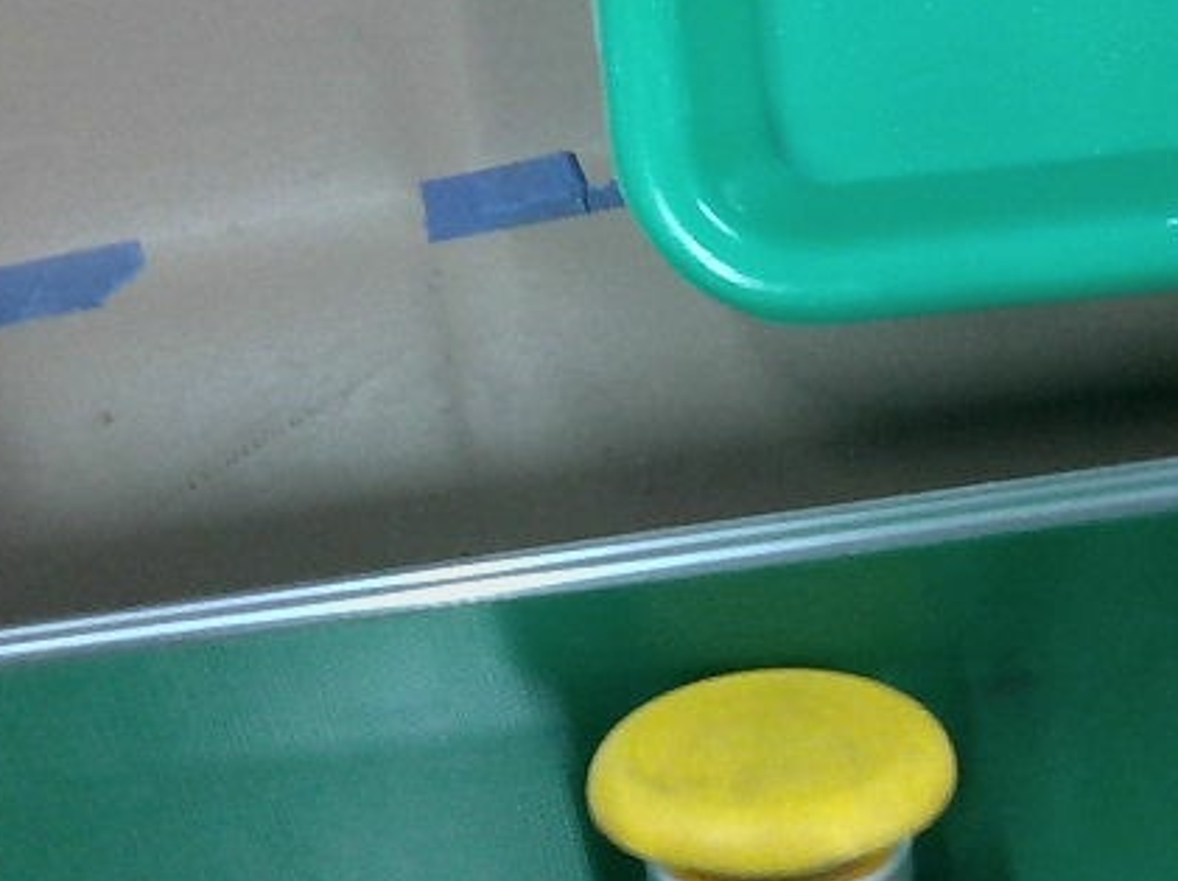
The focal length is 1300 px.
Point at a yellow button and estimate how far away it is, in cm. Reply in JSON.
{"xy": [779, 773], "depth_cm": 14.4}
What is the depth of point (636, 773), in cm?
14.8
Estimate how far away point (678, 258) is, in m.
0.189
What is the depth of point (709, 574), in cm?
15.7
